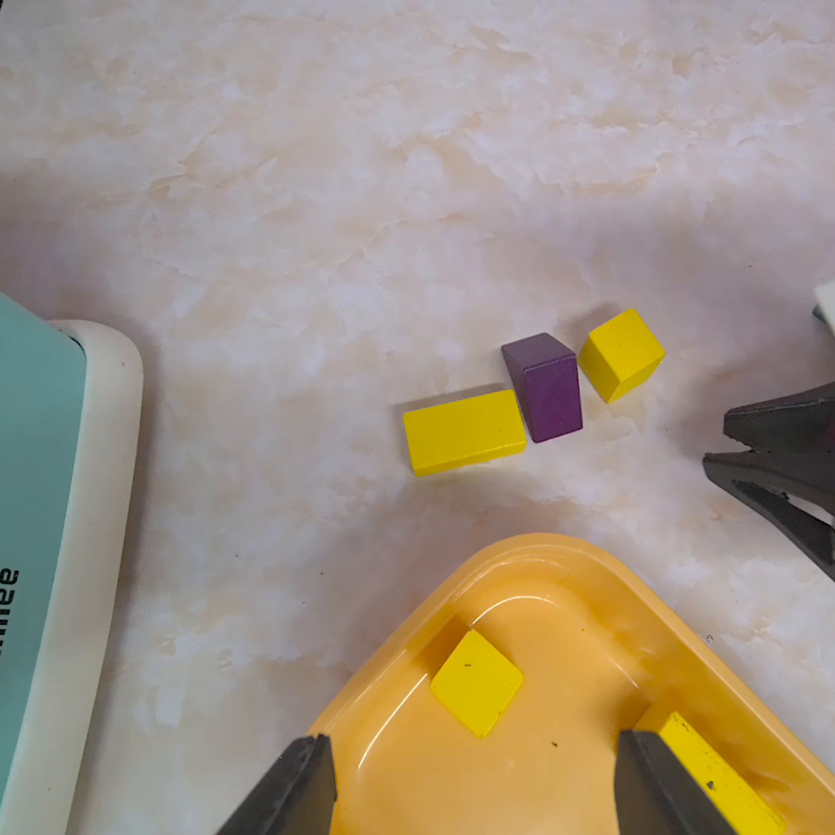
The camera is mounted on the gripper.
### vertical offset, wrist-cam image, gripper line to the purple block @ (540,364)
[mm]
up 6 mm

### For alignment with the yellow building block @ (621,353), is a rightward move of the end effector required? True or false?
true

### How should the TCP move, along its own three axes, to reach the orange-yellow tray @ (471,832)? [mm]
right 1 mm, down 153 mm, forward 79 mm

### Tell me how far into the scene the purple block @ (540,364) sits, measured from the camera. [mm]
around 273 mm

### Is it a move to the right to line the TCP up with the purple block @ (540,364)? True or false?
true

### Measured only along the gripper's pointing direction, how far away from the fingertips is the yellow building block @ (621,353)? [mm]
around 207 mm

